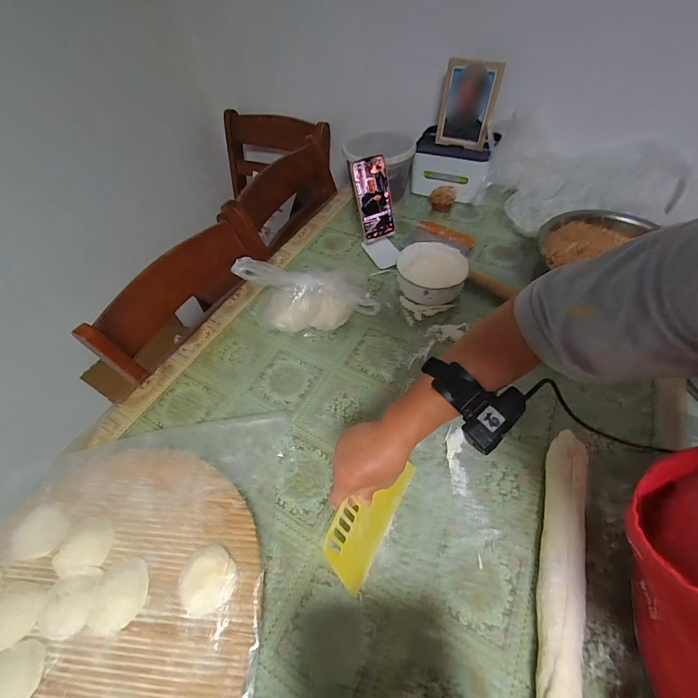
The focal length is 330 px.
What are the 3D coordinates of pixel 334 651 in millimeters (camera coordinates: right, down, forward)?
(-17, 344, 377)

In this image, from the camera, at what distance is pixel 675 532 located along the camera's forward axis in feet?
0.801

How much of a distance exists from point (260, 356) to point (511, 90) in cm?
75.3

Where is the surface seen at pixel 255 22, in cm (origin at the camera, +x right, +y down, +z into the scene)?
(-22.3, -78.0, 79.3)

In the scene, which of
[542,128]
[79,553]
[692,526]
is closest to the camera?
[692,526]

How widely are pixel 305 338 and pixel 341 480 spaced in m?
0.334

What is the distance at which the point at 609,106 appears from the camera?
783 mm

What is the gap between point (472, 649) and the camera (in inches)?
14.65

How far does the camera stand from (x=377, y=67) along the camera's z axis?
771mm

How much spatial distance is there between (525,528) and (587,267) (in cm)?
34.3

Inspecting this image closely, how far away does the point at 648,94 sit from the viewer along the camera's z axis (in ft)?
2.532

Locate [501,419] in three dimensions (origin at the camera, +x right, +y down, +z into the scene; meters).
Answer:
(0.150, 0.070, 0.326)

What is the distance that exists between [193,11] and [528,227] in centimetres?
107.9

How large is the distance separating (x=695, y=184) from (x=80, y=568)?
4.384ft

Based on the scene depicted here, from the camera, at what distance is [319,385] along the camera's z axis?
0.586m

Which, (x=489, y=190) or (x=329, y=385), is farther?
(x=489, y=190)

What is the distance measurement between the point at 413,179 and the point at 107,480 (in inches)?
36.08

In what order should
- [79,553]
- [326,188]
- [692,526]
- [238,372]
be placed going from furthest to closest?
[326,188] > [238,372] > [79,553] > [692,526]

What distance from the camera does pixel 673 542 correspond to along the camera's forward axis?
9.64 inches

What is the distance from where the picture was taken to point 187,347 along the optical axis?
65.5cm

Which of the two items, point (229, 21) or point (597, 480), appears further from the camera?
point (229, 21)

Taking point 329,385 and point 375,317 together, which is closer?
point 329,385

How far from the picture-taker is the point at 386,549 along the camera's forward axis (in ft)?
1.405
